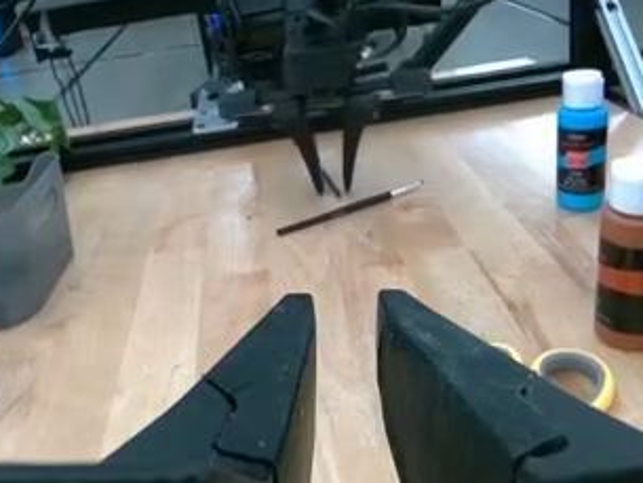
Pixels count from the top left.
[request] I'm trying to tell which is farther from the camera, the point at <603, 296> or the point at <91, 235>.
[reply] The point at <91, 235>.
[request] How far is the point at <207, 155> from where the picture was taken?
[reply] 732 mm.
[request] Is the gap between the camera and the point at <256, 387> smaller than 30 mm? Yes or no?
[reply] No.
[request] What margin of depth does the point at <121, 205> have over the point at <384, 214>?
[reply] 84 mm.
[request] What distance separates the point at <591, 87> from the camera?
[reply] 477 mm.
[request] Kindly provide the distance between the point at <121, 205> and the point at <591, 87>.
[reply] 415 mm.
[request] Report the point-to-point distance between the point at <207, 155> and the point at <91, 235>.
[reply] 188 mm.
[request] what's the real distance the point at <603, 296> to the point at <384, 214>
[reply] 213 mm.
